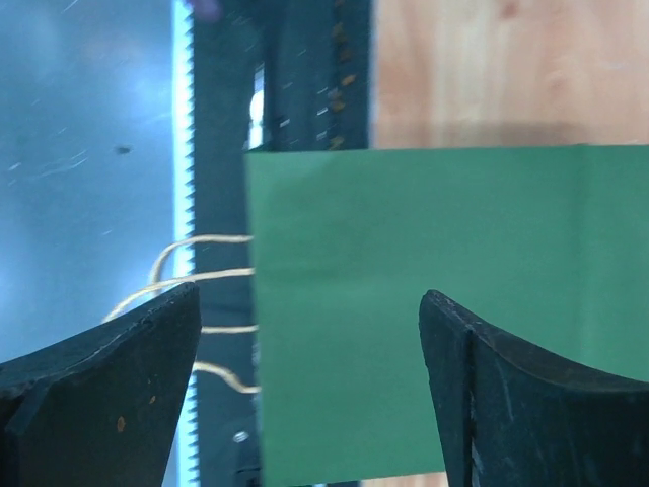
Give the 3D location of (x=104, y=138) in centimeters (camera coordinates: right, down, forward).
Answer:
(-17.6, -8.4, 34.8)

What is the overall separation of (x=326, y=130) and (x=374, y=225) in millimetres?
134

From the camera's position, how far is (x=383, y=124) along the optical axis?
14.50 inches

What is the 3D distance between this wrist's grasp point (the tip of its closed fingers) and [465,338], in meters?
0.064

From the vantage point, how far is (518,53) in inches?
14.60

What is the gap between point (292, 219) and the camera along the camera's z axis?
0.854 ft

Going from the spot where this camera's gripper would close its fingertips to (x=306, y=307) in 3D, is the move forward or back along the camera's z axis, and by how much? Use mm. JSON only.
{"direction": "forward", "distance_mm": 117}

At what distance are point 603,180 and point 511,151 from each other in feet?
0.214

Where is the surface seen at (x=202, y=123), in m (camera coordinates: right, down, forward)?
(-0.099, -0.098, 0.353)

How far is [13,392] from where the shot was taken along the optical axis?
62mm

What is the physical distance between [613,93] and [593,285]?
204 millimetres

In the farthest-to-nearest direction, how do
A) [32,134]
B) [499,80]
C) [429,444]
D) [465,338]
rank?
[499,80]
[32,134]
[429,444]
[465,338]

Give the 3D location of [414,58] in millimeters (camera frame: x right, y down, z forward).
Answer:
(76, -156, 364)

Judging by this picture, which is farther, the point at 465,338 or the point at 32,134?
the point at 32,134

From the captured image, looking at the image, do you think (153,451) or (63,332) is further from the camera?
(63,332)

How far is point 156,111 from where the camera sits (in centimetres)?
34.9

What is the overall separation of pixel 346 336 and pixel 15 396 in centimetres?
21.9

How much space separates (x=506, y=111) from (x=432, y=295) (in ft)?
0.976

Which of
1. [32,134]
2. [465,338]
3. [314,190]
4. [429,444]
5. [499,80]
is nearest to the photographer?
[465,338]

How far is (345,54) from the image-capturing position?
0.364 meters

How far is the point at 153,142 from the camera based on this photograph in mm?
351

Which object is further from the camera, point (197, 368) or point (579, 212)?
point (197, 368)

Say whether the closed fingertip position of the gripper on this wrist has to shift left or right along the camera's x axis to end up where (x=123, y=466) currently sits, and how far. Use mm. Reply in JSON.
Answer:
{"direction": "left", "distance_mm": 38}

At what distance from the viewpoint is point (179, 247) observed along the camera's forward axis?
1.190ft

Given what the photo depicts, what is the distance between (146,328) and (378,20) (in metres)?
0.338

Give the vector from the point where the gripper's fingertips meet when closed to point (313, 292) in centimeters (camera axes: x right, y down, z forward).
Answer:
(-0.1, 1.3, 11.6)

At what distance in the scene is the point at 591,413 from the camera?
0.051 m
